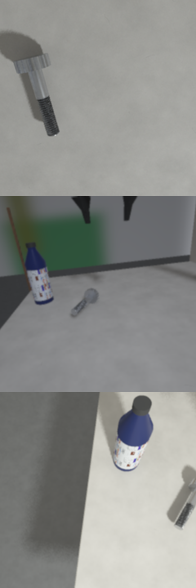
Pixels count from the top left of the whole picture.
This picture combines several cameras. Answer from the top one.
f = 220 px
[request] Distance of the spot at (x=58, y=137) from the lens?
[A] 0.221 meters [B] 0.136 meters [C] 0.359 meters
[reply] [C] 0.359 meters
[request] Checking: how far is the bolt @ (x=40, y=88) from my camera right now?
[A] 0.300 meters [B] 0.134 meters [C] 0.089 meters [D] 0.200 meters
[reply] [A] 0.300 meters
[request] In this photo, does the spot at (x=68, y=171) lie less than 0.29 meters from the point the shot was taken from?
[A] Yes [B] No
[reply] [B] No
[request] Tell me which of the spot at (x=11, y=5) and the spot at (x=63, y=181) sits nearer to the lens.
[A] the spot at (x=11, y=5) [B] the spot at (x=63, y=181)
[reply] [A] the spot at (x=11, y=5)
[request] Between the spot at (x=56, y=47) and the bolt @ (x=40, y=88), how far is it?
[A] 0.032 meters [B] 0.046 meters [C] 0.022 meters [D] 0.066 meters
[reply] [D] 0.066 meters
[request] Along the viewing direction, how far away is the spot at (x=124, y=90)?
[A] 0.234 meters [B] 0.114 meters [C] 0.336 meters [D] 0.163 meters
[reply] [C] 0.336 meters
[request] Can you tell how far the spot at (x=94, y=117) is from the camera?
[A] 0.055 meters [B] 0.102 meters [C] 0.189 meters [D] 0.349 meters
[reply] [D] 0.349 meters
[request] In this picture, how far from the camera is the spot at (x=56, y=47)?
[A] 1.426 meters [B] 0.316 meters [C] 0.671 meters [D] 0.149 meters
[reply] [B] 0.316 meters
